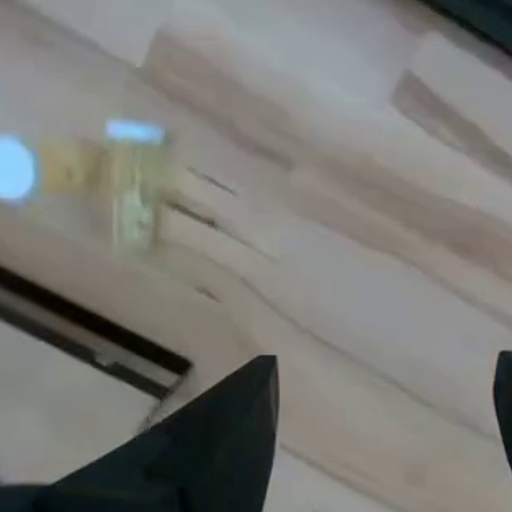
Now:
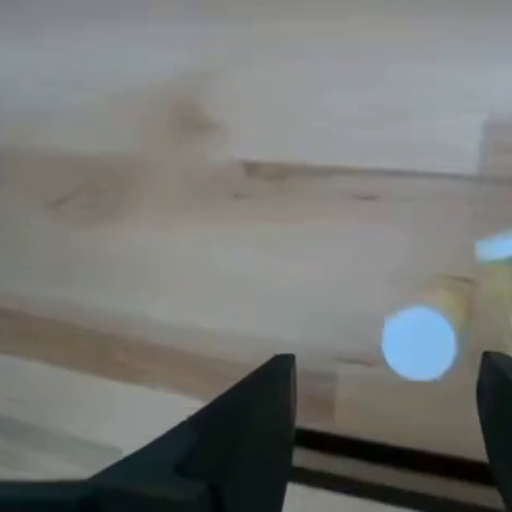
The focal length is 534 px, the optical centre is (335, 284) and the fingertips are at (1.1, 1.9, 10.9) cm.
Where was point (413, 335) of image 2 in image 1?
[2, 161]
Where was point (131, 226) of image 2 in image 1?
out of view
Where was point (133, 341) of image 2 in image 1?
out of view
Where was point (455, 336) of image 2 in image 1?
[35, 173]
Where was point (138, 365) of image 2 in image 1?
out of view
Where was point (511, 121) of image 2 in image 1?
[176, 38]
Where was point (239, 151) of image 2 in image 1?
out of view
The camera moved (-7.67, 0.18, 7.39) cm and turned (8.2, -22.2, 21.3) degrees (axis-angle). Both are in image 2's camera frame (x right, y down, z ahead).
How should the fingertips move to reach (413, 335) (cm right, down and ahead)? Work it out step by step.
Match in image 1: (2, 161)
Lens distortion: small
Without the rotation = (2, 161) rotated by (-8.2, 22.2, -21.3) degrees = (236, 325)
Shift in x = 236 - 413 = -177 px
Pixels from centre = 236 - 335 = -99 px
Depth = (focal length × move right - pixels from centre × move ahead) / shift = (534 × (-7.67) - (-99) × 7.39) / (-177) = (-4095.78 - (-731.61)) / (-177) = -3364.17 / (-177) = 19.0 cm
Right of the camera = (x - centre x) × depth / focal length = (413 - 335) × 19.0 / 534 = 2.8 cm
Down from the camera = (y - centre y) × depth / focal length = (335 - 284) × 19.0 / 534 = 1.8 cm
From the fingertips = (right, down, depth) - fingertips = (2.8, 1.8, 19.0) - (1.1, 1.9, 10.9) = (1.7, -0.1, 8.1) cm
If I closed now, would that point be between the fingertips? no
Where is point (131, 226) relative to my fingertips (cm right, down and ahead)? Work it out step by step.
Match in image 1: out of view, so can't triangulate
Depth by eye ≈ 28.9 cm
Right of the camera = (x - centre x) × depth / focal length = (131 - 335) × 28.9 / 534 = -11.0 cm
Down from the camera = (y - centre y) × depth / focal length = (226 - 284) × 28.9 / 534 = -3.1 cm
From the fingertips = (right, down, depth) - fingertips = (-11.0, -3.1, 28.9) - (1.1, 1.9, 10.9) = (-12.1, -5.0, 18.0) cm
If I closed now, would that point be between the fingertips? no
